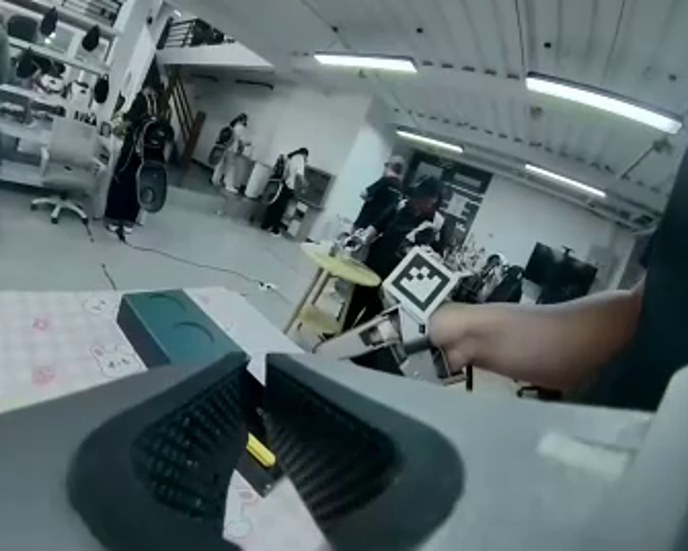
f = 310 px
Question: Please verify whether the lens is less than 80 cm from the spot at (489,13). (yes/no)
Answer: no

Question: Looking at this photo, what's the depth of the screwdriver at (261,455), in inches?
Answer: 17.0 in

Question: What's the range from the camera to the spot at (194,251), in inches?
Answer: 113.2 in

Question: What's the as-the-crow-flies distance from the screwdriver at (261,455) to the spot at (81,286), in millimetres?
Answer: 1880 mm

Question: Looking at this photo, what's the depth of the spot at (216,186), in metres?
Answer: 4.561 m

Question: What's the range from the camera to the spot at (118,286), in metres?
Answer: 1.764 m

